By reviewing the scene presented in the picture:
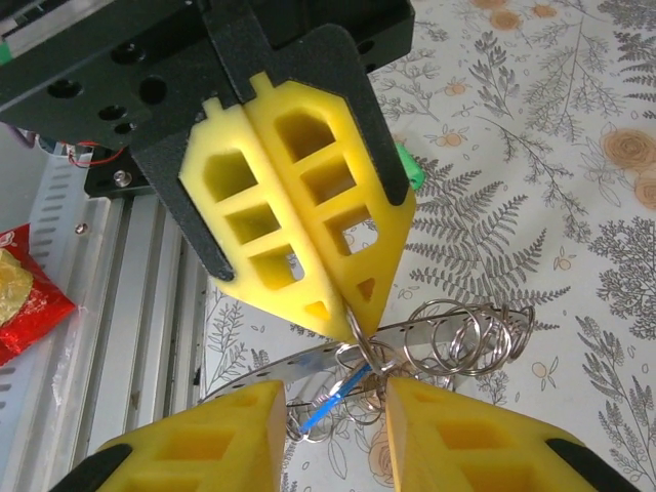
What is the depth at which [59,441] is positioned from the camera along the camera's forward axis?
9.47 inches

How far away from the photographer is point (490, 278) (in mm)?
261

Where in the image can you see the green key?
(409, 170)

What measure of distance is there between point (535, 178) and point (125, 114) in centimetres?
28.1

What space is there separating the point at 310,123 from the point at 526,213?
23.9 cm

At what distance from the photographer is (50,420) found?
247mm

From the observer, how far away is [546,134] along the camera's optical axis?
0.311 meters

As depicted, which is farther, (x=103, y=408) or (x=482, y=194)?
(x=482, y=194)

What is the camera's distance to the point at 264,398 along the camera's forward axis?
8.0 centimetres

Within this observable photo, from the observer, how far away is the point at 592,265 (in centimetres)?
25.8

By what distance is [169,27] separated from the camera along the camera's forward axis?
8.1 cm

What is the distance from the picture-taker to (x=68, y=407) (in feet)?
0.819

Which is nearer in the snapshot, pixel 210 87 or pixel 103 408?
pixel 210 87

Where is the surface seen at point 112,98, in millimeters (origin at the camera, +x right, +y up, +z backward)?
(-51, 34, -93)

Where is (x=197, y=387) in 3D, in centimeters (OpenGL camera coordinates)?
(-8.6, -9.1, -25.6)

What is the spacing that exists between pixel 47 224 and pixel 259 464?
0.339 meters

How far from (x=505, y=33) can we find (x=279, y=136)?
379mm
